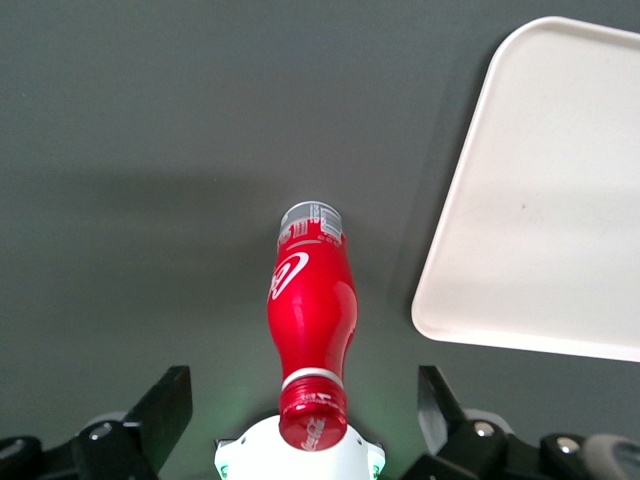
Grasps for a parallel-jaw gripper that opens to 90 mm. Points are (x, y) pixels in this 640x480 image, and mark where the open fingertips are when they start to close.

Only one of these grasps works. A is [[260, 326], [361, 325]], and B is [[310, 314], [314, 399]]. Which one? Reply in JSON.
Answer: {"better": "B", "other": "slips"}

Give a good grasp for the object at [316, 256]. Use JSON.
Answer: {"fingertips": [[251, 371], [365, 344]]}

